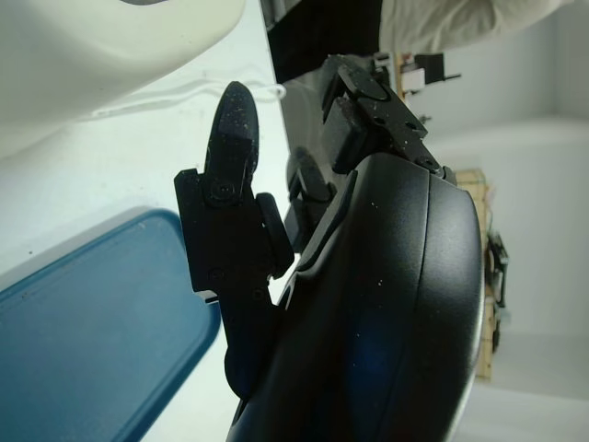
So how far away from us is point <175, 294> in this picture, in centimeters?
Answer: Approximately 27.6 centimeters.
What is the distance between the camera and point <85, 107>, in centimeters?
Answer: Roughly 10.1 centimeters from the viewpoint.
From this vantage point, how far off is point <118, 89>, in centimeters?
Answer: Somewhere near 8.9 centimeters.
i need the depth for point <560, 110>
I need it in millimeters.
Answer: I'd estimate 3379 millimeters.
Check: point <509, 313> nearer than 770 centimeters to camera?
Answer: yes
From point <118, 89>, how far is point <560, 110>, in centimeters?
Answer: ~500.1 centimeters
